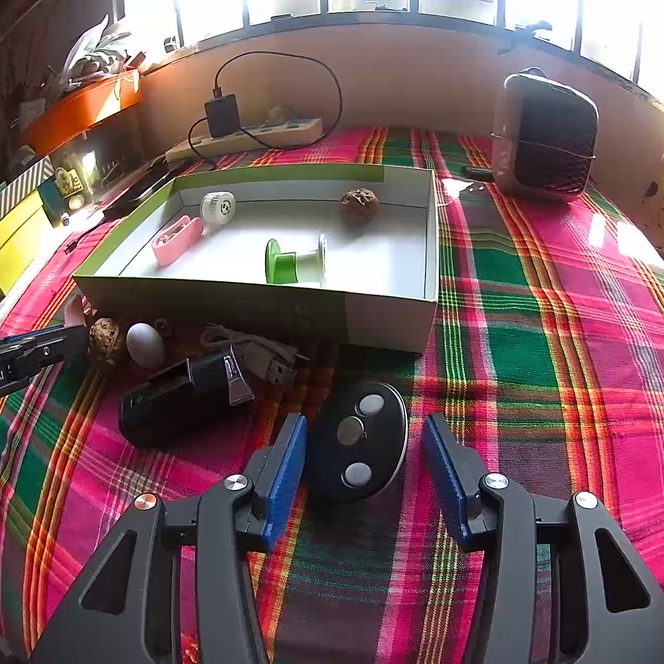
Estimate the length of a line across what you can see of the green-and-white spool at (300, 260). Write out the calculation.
Actual span ≈ 3.0 cm
Endpoints: (264, 261), (325, 260)
Span in pixels = sqrt((325 - 264)^2 + (261 - 260)^2) = 61 px
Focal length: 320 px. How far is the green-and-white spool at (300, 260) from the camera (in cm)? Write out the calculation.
Depth = focal length * actual span / span in pixels = 320 * 3.0 / 61 = 15.7 cm
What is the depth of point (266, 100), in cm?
40.3
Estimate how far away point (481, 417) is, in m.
0.128
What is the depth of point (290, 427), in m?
0.103
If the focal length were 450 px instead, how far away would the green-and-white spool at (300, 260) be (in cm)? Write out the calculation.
Depth = focal length * actual span / span in pixels = 450 * 3.0 / 61 = 22.1 cm
